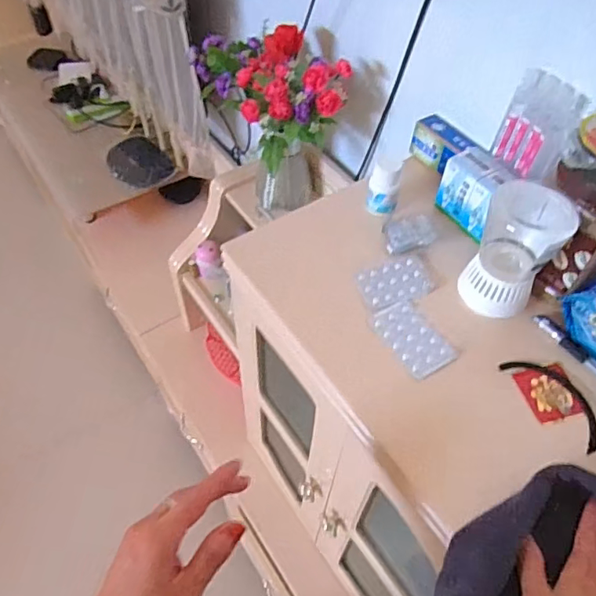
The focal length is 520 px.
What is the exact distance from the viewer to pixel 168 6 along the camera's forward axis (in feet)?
2.83

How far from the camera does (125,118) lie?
1.38 metres

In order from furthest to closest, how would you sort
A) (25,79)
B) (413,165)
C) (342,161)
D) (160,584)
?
1. (25,79)
2. (342,161)
3. (413,165)
4. (160,584)

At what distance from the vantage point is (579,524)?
0.41 metres

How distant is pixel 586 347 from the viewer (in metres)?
0.51

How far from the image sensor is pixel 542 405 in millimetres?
490

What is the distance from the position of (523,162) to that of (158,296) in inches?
44.43

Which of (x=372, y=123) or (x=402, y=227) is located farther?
(x=372, y=123)

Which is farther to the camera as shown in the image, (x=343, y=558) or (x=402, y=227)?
(x=343, y=558)

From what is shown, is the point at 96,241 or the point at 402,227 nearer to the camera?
the point at 402,227

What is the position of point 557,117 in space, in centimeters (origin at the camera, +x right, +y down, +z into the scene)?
(26.4, -18.4, 52.9)

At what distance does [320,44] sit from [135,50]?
0.49 m

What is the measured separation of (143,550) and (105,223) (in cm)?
118.6

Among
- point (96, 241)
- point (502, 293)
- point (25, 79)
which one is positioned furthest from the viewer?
point (25, 79)

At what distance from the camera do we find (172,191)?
54.90 inches

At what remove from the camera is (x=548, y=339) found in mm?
540

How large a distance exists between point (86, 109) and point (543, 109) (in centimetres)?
118.3

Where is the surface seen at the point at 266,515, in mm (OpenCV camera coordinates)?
(-74, 508, 1210)

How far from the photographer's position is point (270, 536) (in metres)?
1.19

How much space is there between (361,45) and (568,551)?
65.8cm

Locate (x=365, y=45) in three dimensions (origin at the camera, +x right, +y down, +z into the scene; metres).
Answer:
(0.095, -0.355, 0.727)

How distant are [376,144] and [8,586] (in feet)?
5.09

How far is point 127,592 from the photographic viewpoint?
31.3 centimetres
